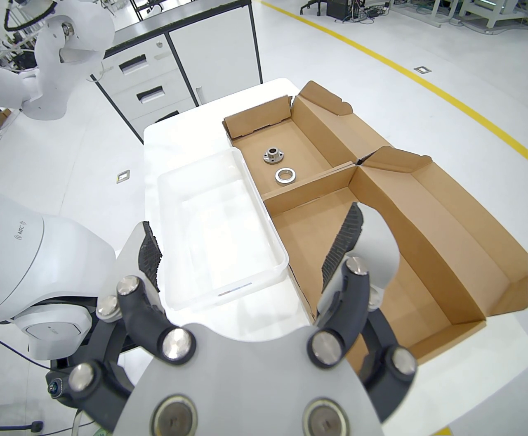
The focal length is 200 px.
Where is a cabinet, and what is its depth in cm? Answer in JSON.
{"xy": [157, 91], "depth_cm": 94.3}
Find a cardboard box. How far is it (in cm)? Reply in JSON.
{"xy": [305, 197], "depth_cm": 43.2}
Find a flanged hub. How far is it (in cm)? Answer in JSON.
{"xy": [272, 157], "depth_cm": 53.0}
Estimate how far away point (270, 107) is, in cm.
58.5
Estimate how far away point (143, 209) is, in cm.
140.4
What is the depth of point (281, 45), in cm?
262.5
